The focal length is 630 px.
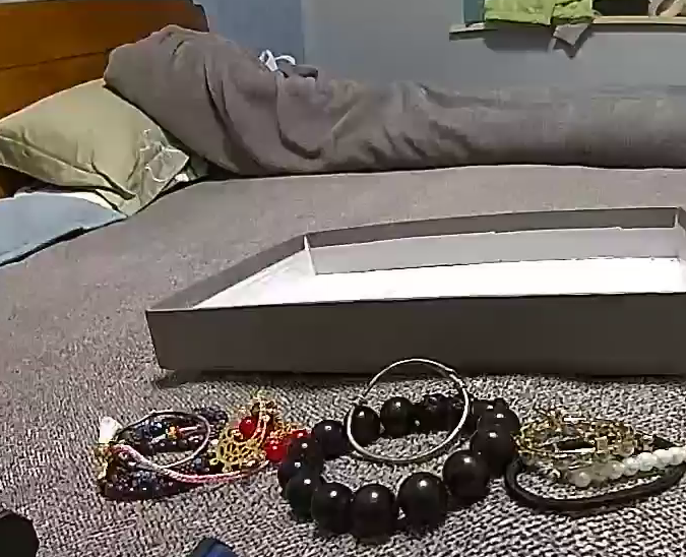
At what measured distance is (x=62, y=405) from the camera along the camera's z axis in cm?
34.4

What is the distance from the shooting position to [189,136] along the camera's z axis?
1.264 meters

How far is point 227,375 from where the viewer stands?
336 mm

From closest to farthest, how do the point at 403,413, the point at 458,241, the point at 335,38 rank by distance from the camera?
the point at 403,413 < the point at 458,241 < the point at 335,38

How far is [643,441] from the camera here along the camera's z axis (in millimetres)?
184

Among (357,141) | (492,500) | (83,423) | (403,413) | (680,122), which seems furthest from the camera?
(357,141)

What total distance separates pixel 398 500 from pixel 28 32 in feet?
5.279

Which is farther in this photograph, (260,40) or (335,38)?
(335,38)

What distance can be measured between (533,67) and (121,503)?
235.1 cm

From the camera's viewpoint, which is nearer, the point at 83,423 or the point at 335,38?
the point at 83,423

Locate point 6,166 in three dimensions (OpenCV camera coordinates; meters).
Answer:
(-0.768, -0.273, 1.253)

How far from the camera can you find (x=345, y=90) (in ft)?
3.793

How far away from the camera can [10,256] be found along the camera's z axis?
0.920 m

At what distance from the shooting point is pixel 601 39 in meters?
2.093

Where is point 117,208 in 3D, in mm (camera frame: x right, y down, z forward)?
(-426, -138, 1119)

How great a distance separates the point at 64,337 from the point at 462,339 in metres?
0.361

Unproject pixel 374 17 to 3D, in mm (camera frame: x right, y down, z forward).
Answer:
(85, -1092, 2469)

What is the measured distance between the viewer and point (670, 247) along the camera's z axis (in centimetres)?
37.5

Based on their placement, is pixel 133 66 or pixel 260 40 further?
pixel 260 40

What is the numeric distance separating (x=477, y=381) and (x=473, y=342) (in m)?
0.017

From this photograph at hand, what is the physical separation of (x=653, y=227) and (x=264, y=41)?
2255 millimetres

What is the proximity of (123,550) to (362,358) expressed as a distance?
0.454 feet

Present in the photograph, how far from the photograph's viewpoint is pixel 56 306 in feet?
1.919
